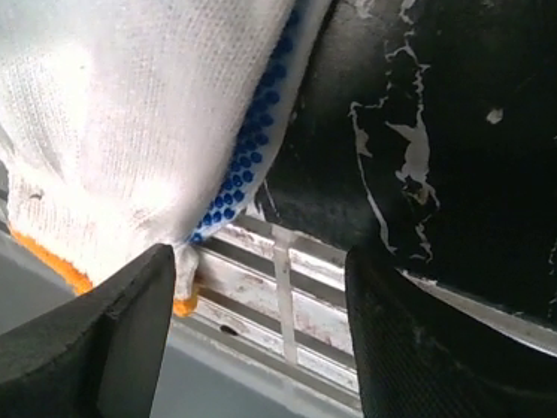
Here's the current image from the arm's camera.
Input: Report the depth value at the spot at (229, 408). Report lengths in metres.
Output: 0.263 metres
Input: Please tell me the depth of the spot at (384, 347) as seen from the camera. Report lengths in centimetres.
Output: 10.2 centimetres
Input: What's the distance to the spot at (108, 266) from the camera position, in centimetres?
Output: 20.4 centimetres
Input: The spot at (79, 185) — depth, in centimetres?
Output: 17.3 centimetres
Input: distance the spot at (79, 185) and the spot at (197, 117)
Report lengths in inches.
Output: 2.6 inches
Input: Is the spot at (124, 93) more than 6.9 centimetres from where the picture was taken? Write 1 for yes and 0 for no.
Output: 1
